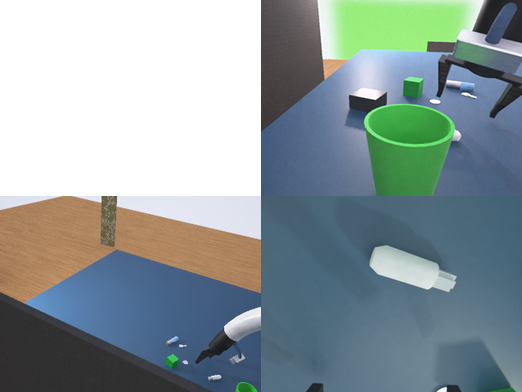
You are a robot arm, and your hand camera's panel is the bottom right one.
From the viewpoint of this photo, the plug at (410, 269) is 11 centimeters away.
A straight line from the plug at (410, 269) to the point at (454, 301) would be 5 centimeters long.
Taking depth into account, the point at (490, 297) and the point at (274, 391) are 18 centimeters apart.
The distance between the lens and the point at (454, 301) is 15 centimeters.
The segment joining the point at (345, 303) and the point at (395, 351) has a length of 6 centimeters.
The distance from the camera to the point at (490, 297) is 15 centimeters.
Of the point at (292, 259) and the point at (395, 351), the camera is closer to the point at (292, 259).
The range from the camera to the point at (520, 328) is 17 centimeters.
